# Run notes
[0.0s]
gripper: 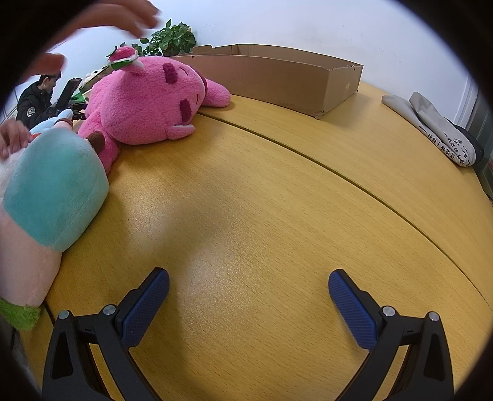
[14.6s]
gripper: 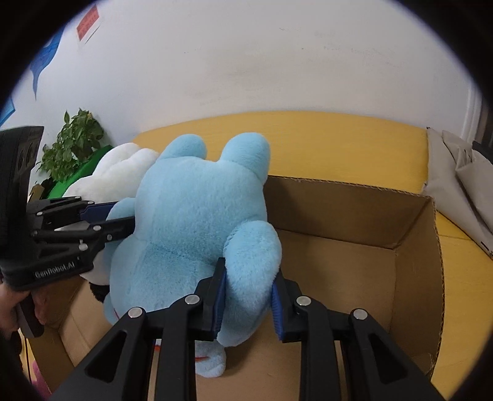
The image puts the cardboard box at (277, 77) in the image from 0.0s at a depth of 22.6 centimeters.
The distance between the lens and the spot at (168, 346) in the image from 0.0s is 8.8 centimeters.
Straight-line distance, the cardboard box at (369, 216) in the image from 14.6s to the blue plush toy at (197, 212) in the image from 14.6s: 13.9 centimeters.
